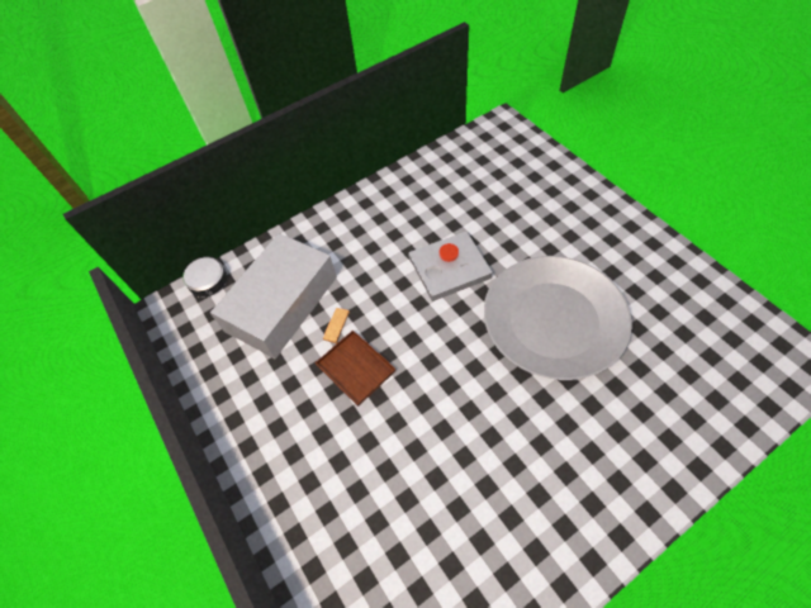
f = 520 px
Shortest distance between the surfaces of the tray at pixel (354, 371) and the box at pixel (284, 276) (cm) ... 7.8 cm
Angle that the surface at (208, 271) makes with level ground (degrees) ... 0 degrees
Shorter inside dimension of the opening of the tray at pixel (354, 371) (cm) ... 9.4 cm
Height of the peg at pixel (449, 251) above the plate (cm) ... 1.0 cm
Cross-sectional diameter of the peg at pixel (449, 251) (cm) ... 4.1 cm
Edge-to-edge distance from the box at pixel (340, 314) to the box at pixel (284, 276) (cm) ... 4.4 cm
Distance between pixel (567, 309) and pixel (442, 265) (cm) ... 26.2 cm
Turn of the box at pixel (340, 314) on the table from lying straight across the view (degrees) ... 73 degrees
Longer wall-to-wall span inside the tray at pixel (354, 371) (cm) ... 11.8 cm
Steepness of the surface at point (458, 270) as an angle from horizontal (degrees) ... 1 degree
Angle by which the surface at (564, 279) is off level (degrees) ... 21 degrees
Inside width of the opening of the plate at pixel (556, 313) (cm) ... 26.7 cm
